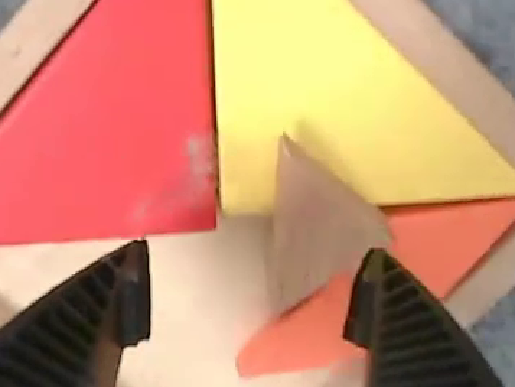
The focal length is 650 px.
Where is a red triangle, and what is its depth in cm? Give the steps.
Location: (98, 152)
Endpoints: (44, 65), (216, 208)
Apparent span = sqrt((216 - 44)^2 + (208 - 65)^2) = 224 px
True span ≈ 4.7 cm
Depth = focal length * true span / apparent span = 650 * 4.7 / 224 = 13.6 cm
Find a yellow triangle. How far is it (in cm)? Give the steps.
Location: (307, 71)
Endpoints: (219, 178), (372, 27)
Apparent span = sqrt((372 - 219)^2 + (178 - 27)^2) = 215 px
True span ≈ 4.4 cm
Depth = focal length * true span / apparent span = 650 * 4.4 / 215 = 13.3 cm
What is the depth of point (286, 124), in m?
0.137
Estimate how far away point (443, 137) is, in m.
0.139
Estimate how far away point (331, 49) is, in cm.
13.3
